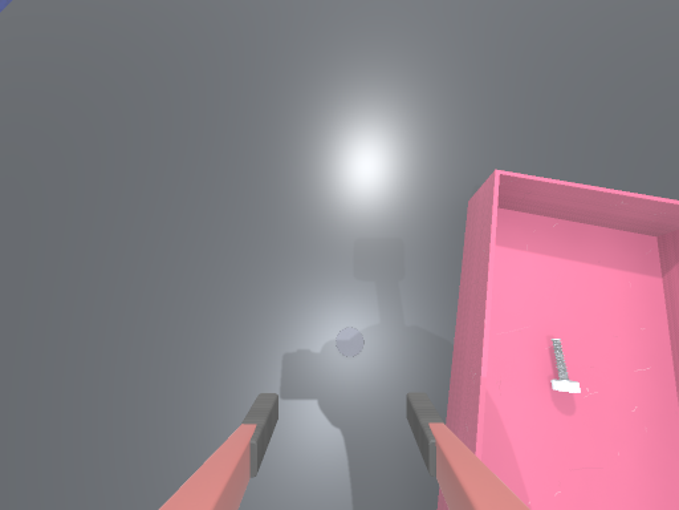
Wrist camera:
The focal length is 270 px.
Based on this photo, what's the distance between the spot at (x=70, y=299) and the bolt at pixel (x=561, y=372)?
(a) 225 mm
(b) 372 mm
(b) 372 mm
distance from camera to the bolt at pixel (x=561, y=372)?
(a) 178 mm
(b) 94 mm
(a) 178 mm
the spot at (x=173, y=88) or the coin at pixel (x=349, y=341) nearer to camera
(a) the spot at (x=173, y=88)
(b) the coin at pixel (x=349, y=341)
(b) the coin at pixel (x=349, y=341)
